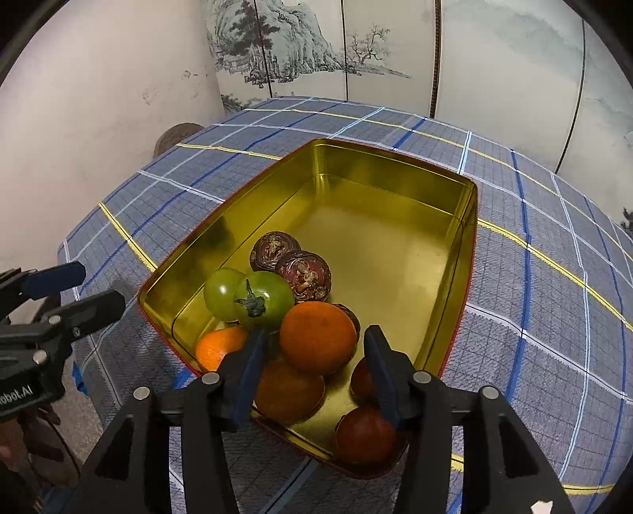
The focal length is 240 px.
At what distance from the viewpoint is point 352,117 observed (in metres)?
0.42

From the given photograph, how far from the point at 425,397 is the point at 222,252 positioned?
0.18 metres

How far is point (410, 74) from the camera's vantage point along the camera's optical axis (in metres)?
0.61

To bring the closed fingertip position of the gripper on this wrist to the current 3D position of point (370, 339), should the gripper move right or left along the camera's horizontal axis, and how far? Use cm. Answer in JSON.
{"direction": "right", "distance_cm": 2.3}

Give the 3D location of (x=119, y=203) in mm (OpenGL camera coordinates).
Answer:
(-343, 114, -315)

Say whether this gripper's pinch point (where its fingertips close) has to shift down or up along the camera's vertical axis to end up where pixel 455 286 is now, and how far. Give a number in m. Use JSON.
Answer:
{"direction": "up", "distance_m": 0.024}

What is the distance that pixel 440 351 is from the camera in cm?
11.0

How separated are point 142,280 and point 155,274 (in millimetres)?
93

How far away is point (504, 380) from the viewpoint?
0.12m

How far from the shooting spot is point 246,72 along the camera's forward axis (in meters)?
1.08

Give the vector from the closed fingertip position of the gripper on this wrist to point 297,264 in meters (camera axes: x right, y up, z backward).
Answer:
(-0.012, 0.039, -0.024)

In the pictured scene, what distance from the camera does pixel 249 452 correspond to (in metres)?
0.11

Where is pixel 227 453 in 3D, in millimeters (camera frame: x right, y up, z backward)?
(-54, -114, -111)

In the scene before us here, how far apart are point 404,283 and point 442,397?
12.2cm

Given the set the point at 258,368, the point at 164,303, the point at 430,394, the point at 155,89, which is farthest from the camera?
the point at 155,89

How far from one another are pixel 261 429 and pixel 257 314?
0.244ft

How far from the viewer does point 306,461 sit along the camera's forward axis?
10.8cm

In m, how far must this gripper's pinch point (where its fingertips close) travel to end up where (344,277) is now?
0.07

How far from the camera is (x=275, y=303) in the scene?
125 mm

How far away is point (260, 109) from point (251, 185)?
18.69 inches

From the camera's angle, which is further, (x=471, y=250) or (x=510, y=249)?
(x=510, y=249)

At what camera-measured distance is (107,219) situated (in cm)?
29.0

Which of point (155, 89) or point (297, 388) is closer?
point (297, 388)

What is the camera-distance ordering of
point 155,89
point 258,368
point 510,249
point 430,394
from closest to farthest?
1. point 430,394
2. point 258,368
3. point 510,249
4. point 155,89

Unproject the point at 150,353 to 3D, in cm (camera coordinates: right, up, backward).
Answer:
(-13.1, -6.8, -15.4)

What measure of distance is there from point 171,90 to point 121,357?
5.695 feet

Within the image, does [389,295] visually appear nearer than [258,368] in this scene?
No
